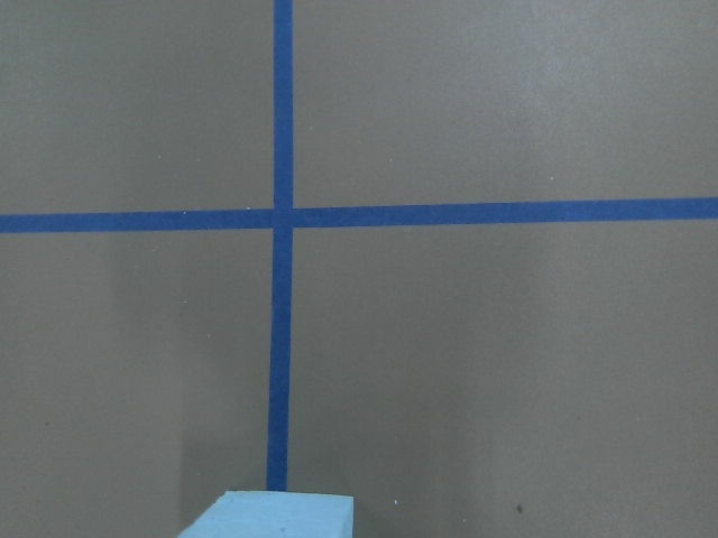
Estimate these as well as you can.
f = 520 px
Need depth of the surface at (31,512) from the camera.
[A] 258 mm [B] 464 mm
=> [A]
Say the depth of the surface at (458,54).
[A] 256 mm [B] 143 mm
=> [A]
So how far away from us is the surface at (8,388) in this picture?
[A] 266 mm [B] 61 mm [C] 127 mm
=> [A]
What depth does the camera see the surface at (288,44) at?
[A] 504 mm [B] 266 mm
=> [B]
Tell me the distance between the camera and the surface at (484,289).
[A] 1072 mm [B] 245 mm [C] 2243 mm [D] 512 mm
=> [B]
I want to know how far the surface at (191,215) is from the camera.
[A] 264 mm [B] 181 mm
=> [A]
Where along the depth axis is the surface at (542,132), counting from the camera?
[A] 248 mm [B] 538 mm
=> [A]
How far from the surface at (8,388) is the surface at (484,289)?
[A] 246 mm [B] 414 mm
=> [A]
